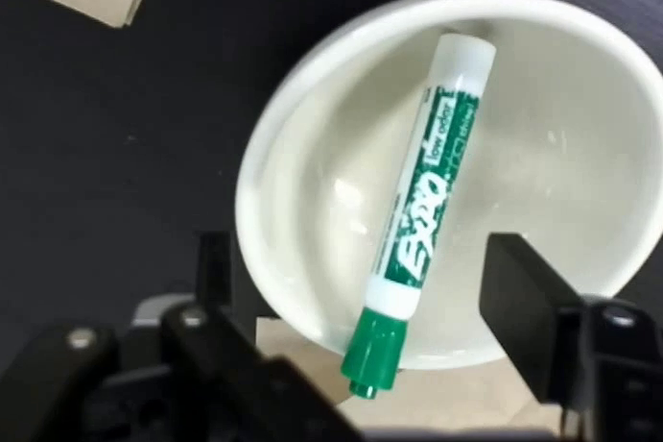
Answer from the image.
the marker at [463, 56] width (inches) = 0.6
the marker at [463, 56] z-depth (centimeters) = 21.1
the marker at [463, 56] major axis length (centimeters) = 11.4
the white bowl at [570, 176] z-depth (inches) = 9.5
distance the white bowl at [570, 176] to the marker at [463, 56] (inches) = 2.6
